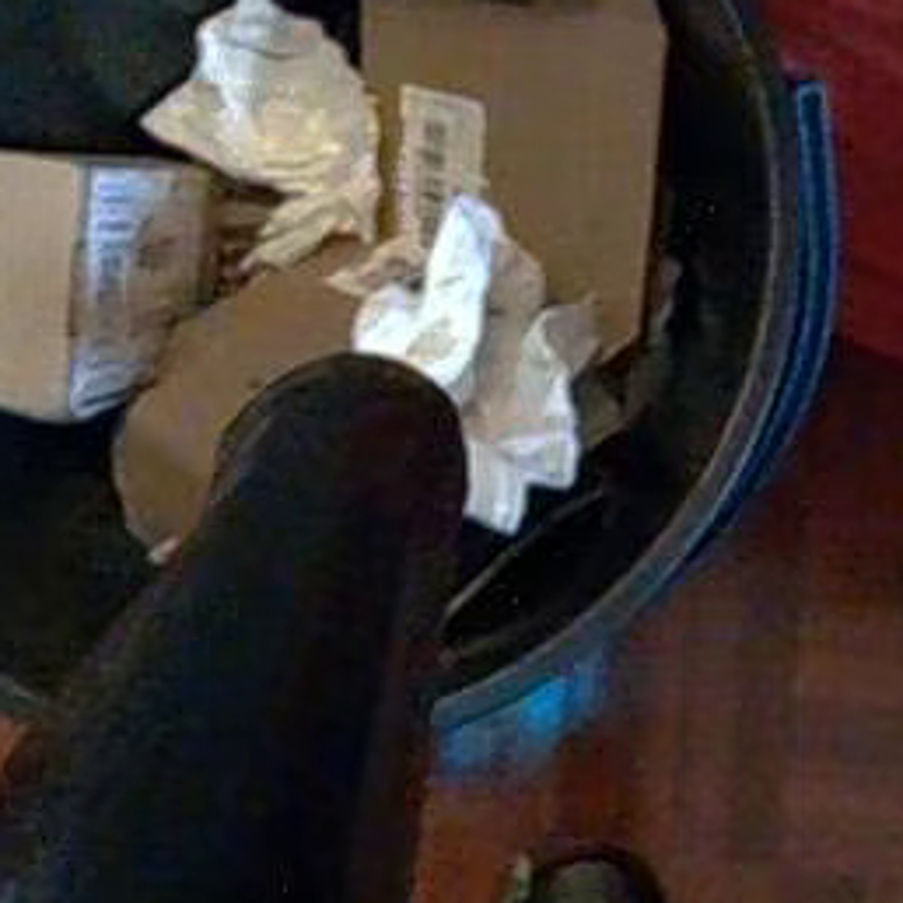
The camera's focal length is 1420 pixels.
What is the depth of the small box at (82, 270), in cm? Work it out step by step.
Physical span ≈ 8.5 cm
Endpoints: (73, 420), (90, 158)
Span in pixels = √((90 - 73)² + (420 - 158)²) = 263 px
Distance = focal length × physical span / span in pixels = 1420 × 8.5 / 263 = 45.9 cm
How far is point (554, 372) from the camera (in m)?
0.412
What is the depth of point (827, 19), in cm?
37.5
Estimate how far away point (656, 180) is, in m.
0.450
